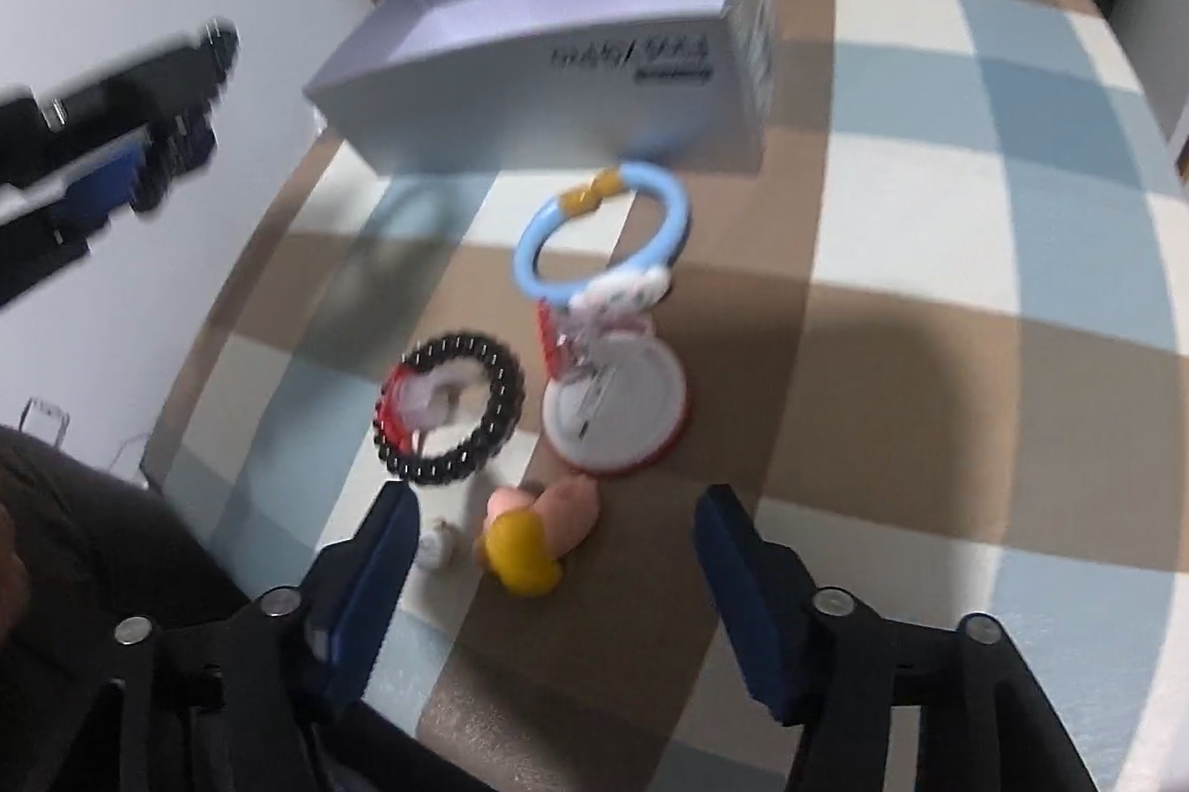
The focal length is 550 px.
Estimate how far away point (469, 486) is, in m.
0.152
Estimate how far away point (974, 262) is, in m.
0.119
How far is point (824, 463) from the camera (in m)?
0.117
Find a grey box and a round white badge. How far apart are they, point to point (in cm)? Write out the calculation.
Grey box: at (612, 39), depth ~ 13.2 cm
Round white badge: at (612, 421), depth ~ 14.1 cm
Gap in the image plane ~ 10.5 cm
Depth gap = 14.1 - 13.2 = 0.9 cm
Straight-line distance = sqrt(gap in the image plane**2 + depth gap**2) = sqrt(10.5**2 + 0.9**2) = 10.5 cm
